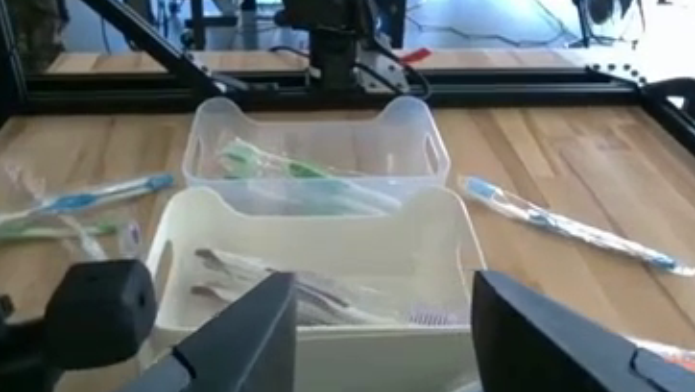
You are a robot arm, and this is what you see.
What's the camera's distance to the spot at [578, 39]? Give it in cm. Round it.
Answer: 319 centimetres
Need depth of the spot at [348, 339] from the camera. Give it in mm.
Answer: 318 millimetres
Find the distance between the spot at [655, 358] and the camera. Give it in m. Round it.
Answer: 0.08 metres
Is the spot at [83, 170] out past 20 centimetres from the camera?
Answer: Yes
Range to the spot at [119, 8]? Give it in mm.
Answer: 637 millimetres
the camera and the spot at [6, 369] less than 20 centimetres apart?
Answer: No
